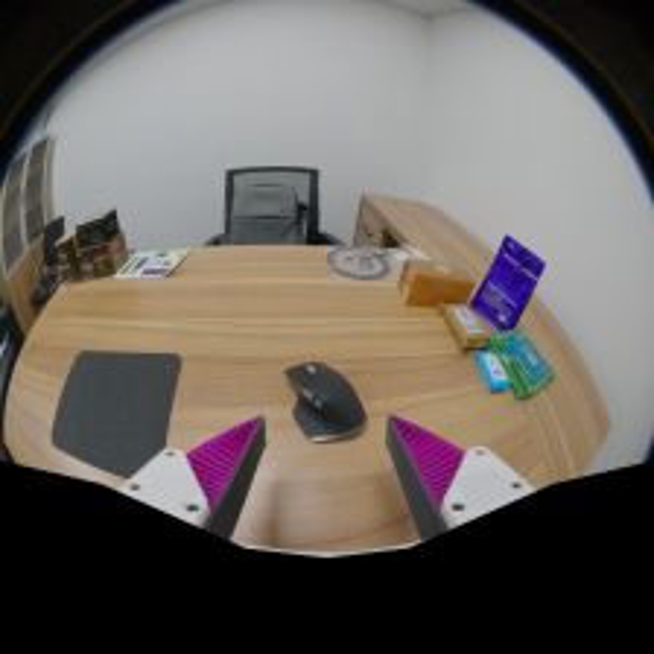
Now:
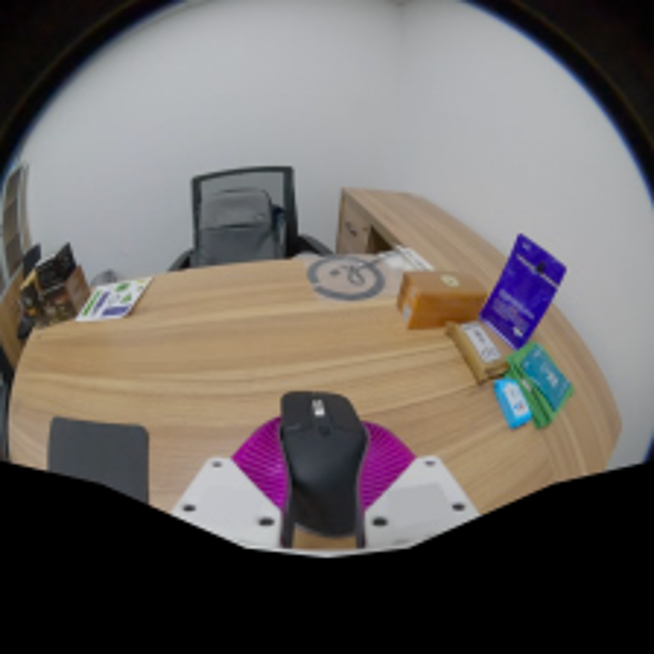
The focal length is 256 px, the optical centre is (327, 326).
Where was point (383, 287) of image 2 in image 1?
[389, 273]
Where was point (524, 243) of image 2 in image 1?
[509, 242]
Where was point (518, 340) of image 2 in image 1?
[502, 325]
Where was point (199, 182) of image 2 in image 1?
[233, 175]
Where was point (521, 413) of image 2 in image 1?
[498, 378]
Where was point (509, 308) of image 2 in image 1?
[495, 297]
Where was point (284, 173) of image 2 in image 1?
[311, 175]
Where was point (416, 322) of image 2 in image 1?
[412, 299]
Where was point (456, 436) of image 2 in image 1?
[439, 386]
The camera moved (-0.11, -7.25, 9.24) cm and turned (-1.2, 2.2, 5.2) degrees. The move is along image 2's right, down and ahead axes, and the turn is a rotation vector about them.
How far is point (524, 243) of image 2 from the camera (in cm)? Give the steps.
In image 1: (509, 242)
Lens distortion: too large to triangulate
Depth ≈ 34.3 cm
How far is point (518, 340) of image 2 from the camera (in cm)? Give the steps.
In image 1: (502, 325)
Lens distortion: too large to triangulate
Depth ≈ 39.4 cm
